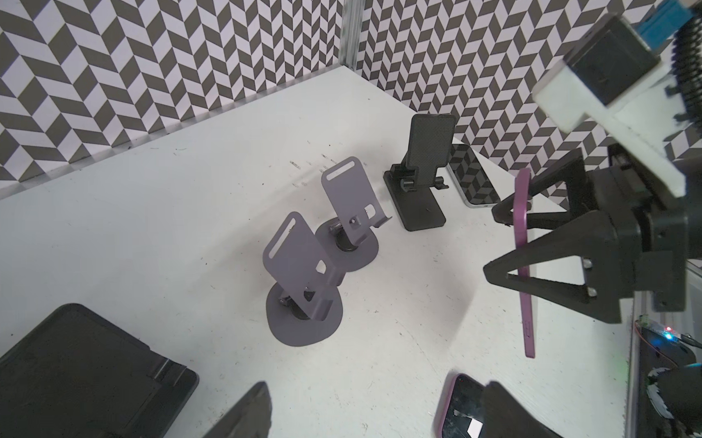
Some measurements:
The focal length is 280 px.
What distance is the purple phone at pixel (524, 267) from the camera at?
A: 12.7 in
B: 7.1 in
B: 7.1 in
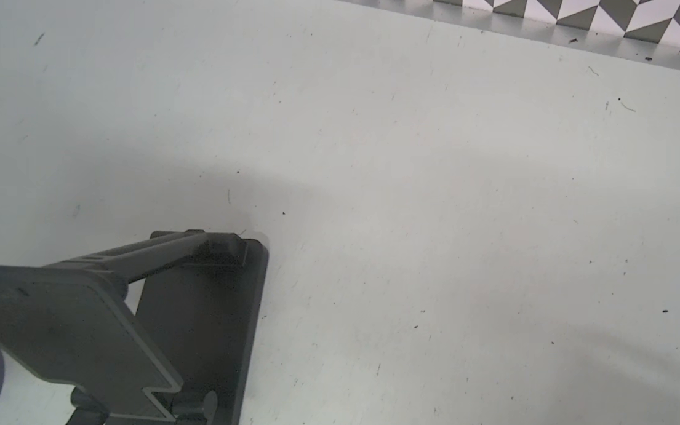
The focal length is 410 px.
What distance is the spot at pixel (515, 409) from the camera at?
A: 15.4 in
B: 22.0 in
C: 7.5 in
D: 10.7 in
C: 7.5 in
